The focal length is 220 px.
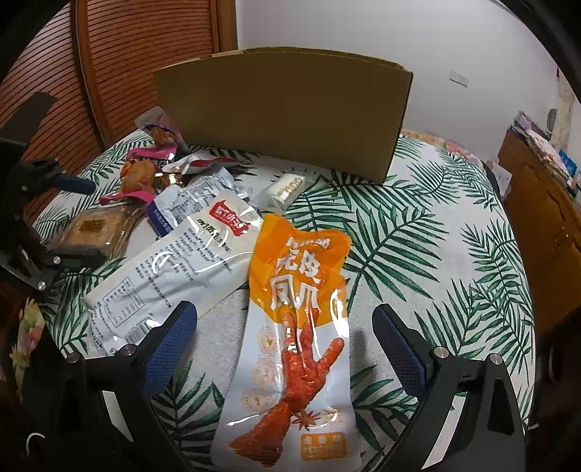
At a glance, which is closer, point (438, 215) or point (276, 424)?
point (276, 424)

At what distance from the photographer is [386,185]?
22.1 cm

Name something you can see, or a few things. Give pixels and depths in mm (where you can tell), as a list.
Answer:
- crumpled white-and-blue wrapper (192, 203): 175 mm
- long white pouch (174, 268): 132 mm
- small white bar (286, 187): 189 mm
- cardboard box (283, 116): 203 mm
- cabinet (544, 203)
- orange pouch (298, 334): 111 mm

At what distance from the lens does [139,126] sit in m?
0.221

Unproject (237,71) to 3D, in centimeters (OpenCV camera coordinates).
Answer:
(-4.8, -17.1, 17.5)

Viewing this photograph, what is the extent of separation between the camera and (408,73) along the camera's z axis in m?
0.122

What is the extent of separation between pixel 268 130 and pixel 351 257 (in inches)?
6.37

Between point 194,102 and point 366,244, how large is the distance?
25.3cm

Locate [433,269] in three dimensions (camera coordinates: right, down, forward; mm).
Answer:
(121, 24, 152)

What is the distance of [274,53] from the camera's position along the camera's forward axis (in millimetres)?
150

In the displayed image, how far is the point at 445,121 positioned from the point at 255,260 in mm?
2135

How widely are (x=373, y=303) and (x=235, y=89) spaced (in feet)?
0.779

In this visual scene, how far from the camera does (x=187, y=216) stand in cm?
16.7

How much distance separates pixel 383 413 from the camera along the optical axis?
0.090 m

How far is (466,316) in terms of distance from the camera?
0.406ft

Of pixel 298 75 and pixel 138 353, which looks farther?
pixel 298 75

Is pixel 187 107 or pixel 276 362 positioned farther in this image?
pixel 187 107

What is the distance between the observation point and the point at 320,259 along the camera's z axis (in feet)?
0.479
